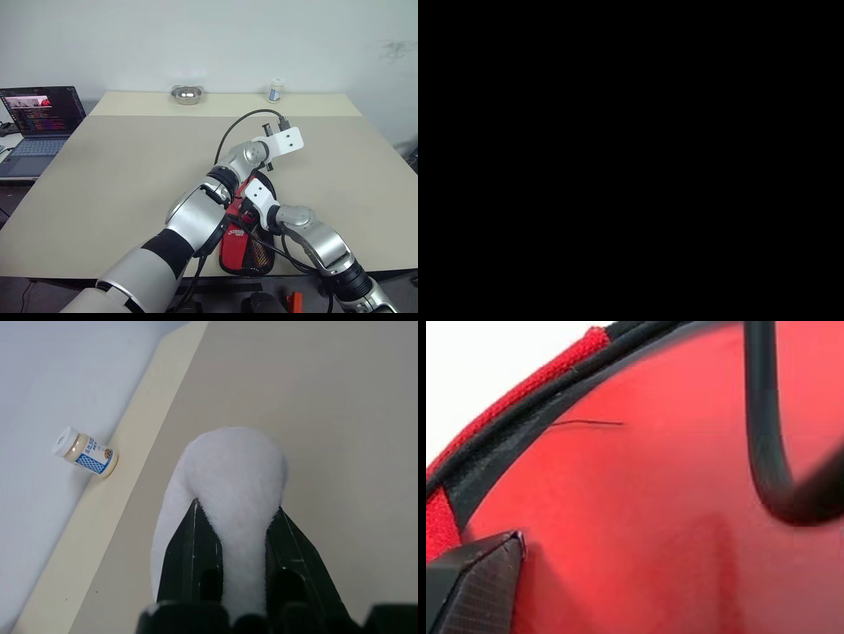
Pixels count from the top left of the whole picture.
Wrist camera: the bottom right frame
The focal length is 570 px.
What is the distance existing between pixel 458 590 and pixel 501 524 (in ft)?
0.12

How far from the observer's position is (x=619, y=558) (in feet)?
0.34

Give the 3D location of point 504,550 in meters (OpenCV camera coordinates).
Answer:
(-0.021, 0.012, 0.090)

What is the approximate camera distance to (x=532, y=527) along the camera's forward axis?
0.352 feet

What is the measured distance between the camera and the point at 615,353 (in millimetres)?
135

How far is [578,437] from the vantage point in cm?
12.2

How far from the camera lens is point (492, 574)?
84mm

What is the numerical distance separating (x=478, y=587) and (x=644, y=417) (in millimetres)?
58

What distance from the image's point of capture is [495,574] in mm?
85

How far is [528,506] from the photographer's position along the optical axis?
0.364 ft

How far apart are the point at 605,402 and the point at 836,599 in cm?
6.4

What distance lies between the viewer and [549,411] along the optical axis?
12.8 centimetres

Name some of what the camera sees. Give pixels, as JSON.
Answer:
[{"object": "black cable", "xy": [759, 349]}]

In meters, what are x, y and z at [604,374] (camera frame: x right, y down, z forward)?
(-0.007, -0.024, 0.132)

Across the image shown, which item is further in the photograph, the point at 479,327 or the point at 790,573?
the point at 479,327

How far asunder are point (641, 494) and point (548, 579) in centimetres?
2.5
